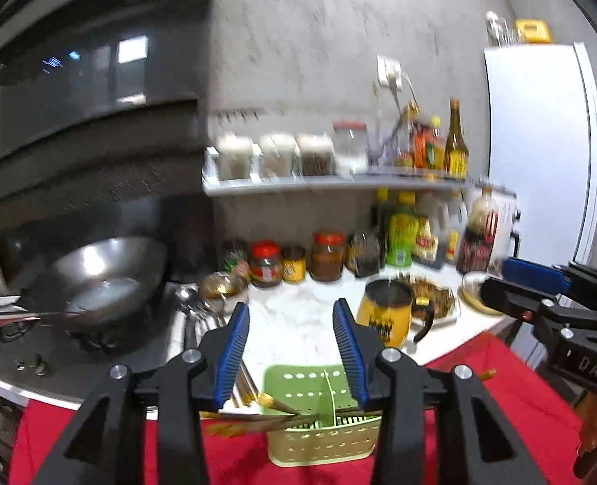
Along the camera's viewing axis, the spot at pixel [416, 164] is 0.619 meters out.
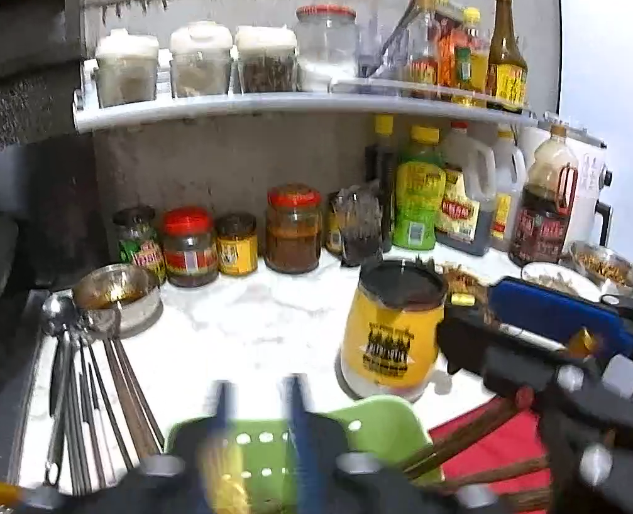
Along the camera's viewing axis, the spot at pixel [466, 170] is 0.704 meters out.
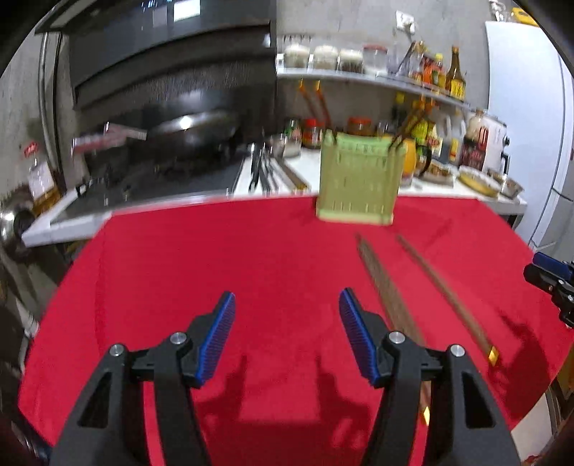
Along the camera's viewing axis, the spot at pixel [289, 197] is 0.433 meters out.
